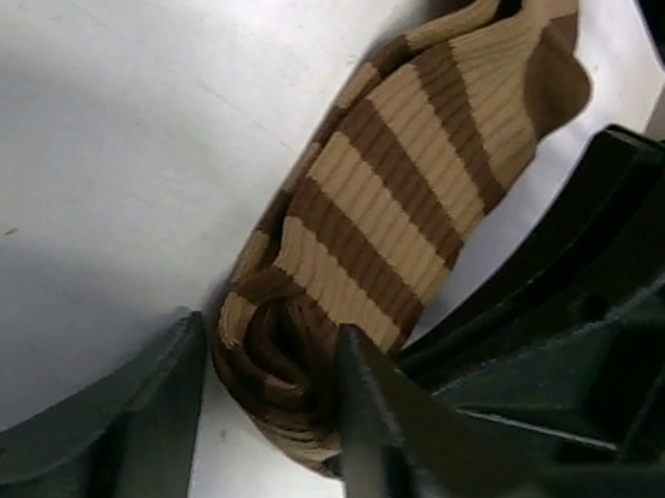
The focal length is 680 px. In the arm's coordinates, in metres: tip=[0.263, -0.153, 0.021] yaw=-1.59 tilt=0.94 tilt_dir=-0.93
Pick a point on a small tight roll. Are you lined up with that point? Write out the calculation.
Small tight roll: pixel (286, 328)
Where the gripper would land, going straight down: (245, 324)
Gap right in the image ~ 0.010 m
Gap up in the image ~ -0.004 m
Image right, in the arm's axes = (cos(yaw), sin(yaw)) = (cos(-1.59), sin(-1.59)) = (-0.019, -1.000)
Image up, in the arm's axes = (-sin(yaw), cos(yaw)) = (1.000, -0.019)
Move = gap right * image right + gap up * image up = 0.010 * (-0.019, -1.000) + (-0.004) * (1.000, -0.019) = (-0.004, -0.010) m
New position = tip + move = (0.263, -0.153) + (-0.004, -0.010) = (0.259, -0.163) m
Distance to move = sqrt((-0.004)**2 + (-0.010)**2) = 0.011 m
Lined up (within 0.02 m)? 0.011 < 0.02, so yes
